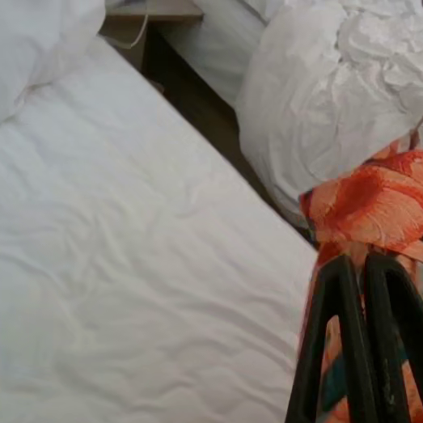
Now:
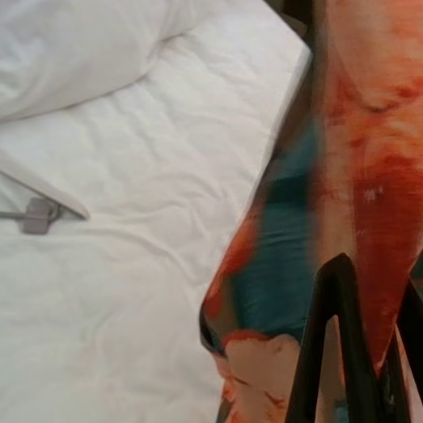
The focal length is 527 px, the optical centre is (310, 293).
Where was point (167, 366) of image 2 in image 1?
[46, 368]
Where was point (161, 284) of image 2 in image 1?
[36, 298]
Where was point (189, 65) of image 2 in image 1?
[58, 111]
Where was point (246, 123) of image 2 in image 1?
[114, 163]
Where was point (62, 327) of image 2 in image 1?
out of view
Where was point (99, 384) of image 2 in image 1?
out of view
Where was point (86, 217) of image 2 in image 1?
out of view
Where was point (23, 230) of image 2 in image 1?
out of view
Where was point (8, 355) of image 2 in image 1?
out of view
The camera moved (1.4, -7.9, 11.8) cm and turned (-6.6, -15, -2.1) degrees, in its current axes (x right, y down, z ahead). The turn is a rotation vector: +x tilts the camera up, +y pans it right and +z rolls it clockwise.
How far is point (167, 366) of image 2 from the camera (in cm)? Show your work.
Match in image 1: (46, 368)
Lens distortion: small
Without the rotation = (46, 368) rotated by (6.6, 15, 2.1) degrees = (202, 296)
Shift in y = 296 - 366 = -70 px
Pixels from centre = 296 - 293 = 3 px
Depth = (focal length * move down - pixels from centre * move ahead) / shift = (527 * (-7.9) - 3 * 11.8) / (-70) = (-4163.3 - 35.4) / (-70) = -4198.7 / (-70) = 60.0 cm
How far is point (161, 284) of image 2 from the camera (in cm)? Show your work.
Match in image 1: (36, 298)
Lens distortion: small
Without the rotation = (36, 298) rotated by (6.6, 15, 2.1) degrees = (193, 232)
Shift in y = 232 - 284 = -52 px
Pixels from centre = 232 - 293 = -61 px
Depth = (focal length * move down - pixels from centre * move ahead) / shift = (527 * (-7.9) - (-61) * 11.8) / (-52) = (-4163.3 - (-719.8)) / (-52) = -3443.5 / (-52) = 66.2 cm
